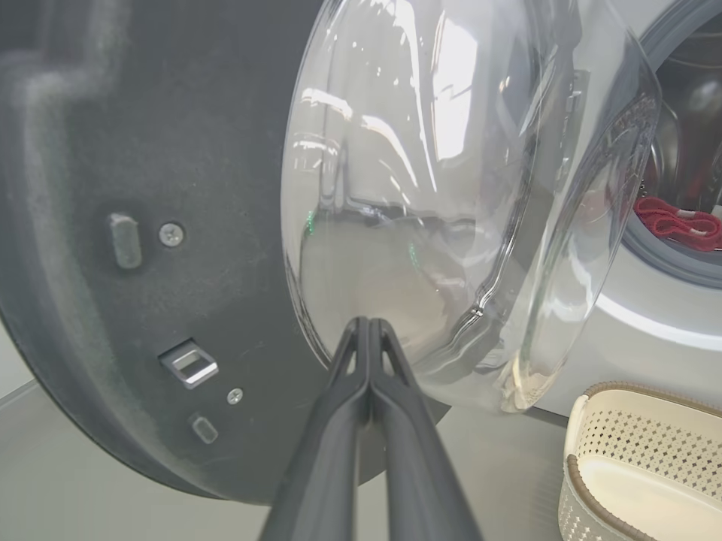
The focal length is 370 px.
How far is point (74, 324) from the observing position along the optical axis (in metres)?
0.092

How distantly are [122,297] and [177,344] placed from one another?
0.023 metres

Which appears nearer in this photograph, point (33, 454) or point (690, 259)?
point (690, 259)

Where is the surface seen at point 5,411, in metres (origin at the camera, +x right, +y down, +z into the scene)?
(-0.618, 0.245, 0.621)

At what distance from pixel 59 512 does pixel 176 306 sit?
0.610 metres

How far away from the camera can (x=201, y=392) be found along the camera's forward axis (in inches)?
5.00

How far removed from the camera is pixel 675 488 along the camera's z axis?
18.00 inches

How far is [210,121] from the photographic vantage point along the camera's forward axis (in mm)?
101

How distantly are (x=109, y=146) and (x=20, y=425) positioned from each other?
775 millimetres

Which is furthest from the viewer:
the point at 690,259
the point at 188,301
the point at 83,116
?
the point at 690,259

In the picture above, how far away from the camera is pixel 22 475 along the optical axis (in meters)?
0.530

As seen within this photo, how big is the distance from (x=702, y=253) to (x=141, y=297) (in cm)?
53.6

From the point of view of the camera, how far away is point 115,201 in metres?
0.090

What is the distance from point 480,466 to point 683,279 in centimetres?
34.2

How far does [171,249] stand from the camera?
10.4cm

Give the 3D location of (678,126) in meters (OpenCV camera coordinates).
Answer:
(0.525, -0.239, 0.589)

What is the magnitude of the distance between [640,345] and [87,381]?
0.532 metres

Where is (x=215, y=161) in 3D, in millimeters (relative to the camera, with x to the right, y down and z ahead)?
(-42, -31, 106)

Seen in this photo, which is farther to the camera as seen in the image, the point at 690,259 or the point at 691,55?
the point at 691,55

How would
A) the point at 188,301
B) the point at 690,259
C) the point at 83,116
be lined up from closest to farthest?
the point at 83,116
the point at 188,301
the point at 690,259

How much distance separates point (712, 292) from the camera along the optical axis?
1.272 feet

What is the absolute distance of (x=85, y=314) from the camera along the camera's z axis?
9.3cm
